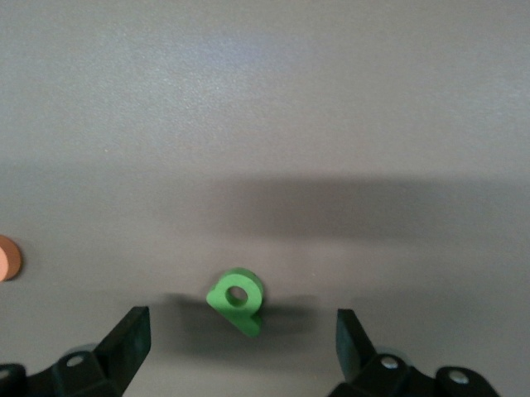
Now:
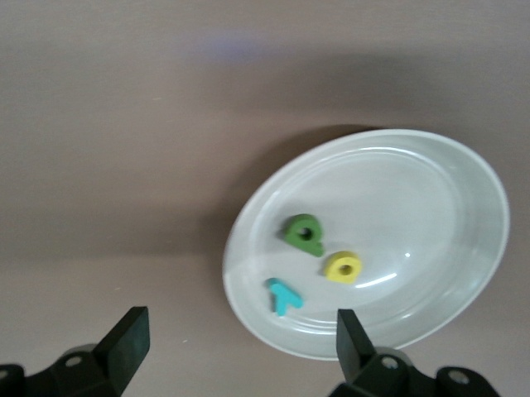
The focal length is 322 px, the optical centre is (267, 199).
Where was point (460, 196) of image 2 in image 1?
out of view
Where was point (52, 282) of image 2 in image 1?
[463, 355]
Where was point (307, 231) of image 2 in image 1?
out of view
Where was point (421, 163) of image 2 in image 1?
out of view
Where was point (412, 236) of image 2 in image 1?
out of view
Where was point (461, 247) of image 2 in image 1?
out of view
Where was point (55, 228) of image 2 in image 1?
[507, 271]
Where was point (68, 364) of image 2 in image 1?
on the gripper
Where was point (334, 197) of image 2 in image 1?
out of view
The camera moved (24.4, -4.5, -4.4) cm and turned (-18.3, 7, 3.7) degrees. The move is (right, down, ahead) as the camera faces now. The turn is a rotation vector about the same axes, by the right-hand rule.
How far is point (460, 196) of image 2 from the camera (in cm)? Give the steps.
Same point in image 1: out of view, so can't triangulate
Depth ≈ 21.9 cm
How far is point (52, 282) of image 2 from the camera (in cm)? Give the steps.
Same point in image 1: (463, 355)
Lens distortion: small
Without the rotation = (463, 355) rotated by (18.3, -7, -3.7) degrees = (404, 227)
Disparity in x = 404 − 52 = 352 px
Pixels from centre = 404 − 267 = 137 px
Depth = (focal length × move right − pixels from centre × move ahead) ÷ disparity = (322 × 24.4 − 137 × (-4.4)) ÷ 352 = (7856.8 − (-602.8)) ÷ 352 = 8459.6 ÷ 352 = 24.0 cm
